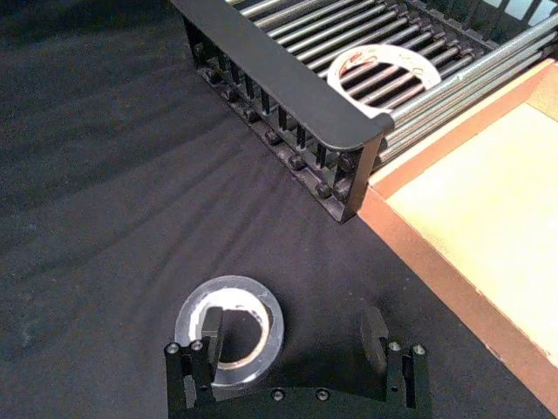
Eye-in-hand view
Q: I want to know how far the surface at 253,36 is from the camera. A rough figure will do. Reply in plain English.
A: The surface at 253,36 sits about 0.21 metres away.
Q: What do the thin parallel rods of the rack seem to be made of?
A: The rods seem to be made of shiny metal.
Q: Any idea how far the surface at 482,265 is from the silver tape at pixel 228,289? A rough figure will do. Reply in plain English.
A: roughly 0.16 metres
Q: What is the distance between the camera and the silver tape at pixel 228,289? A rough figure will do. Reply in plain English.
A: Close to 0.20 metres.
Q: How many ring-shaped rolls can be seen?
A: There are two ring-shaped rolls.
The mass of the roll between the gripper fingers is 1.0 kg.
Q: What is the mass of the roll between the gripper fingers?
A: 1.0 kg
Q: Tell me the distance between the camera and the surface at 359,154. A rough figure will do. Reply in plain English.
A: I'd say 0.18 metres.
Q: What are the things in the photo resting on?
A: A black cloth
